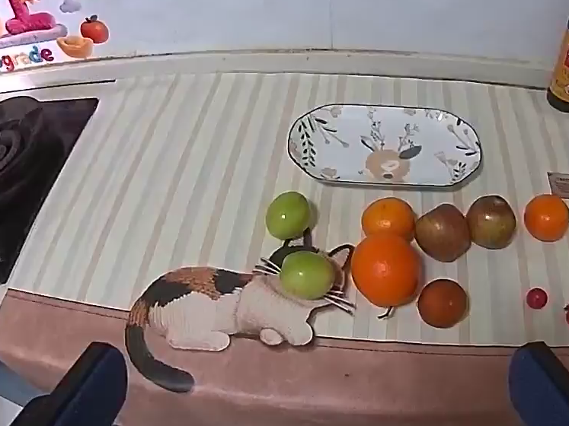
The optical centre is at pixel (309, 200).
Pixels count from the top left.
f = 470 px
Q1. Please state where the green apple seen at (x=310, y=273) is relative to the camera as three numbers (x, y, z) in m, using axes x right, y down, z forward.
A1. [-0.006, 0.074, 0.526]

